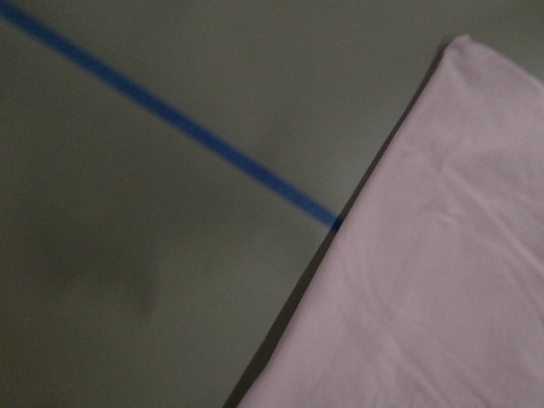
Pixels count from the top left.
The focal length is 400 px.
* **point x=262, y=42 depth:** 0.238 meters
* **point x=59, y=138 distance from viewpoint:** 0.209 meters
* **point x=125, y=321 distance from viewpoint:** 0.206 meters
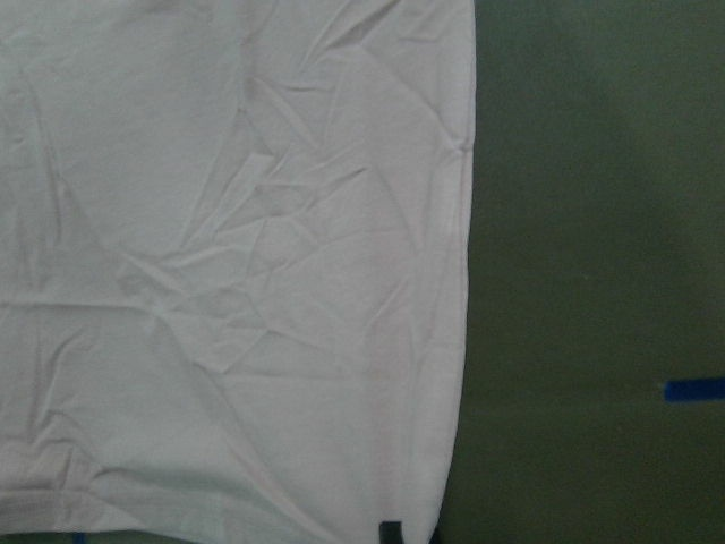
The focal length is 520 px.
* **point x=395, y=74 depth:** 0.236 meters
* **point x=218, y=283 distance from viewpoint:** 0.269 meters
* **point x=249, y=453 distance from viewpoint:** 0.256 meters
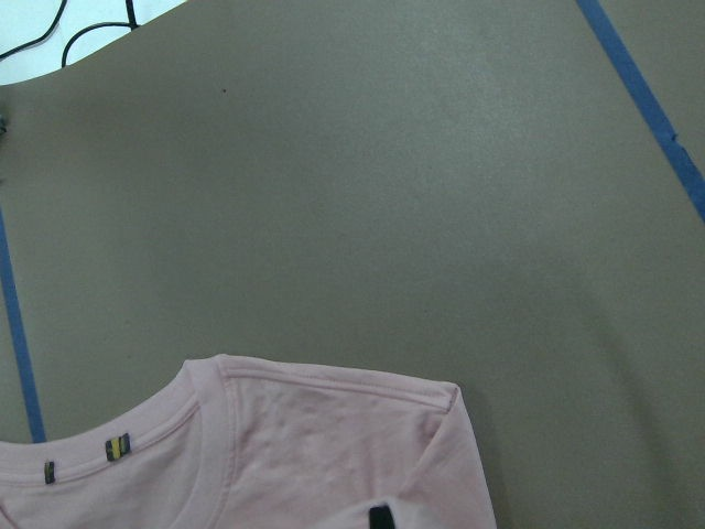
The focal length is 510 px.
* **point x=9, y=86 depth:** 0.376 meters
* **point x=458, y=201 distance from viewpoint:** 0.282 meters
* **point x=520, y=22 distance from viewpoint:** 0.293 meters
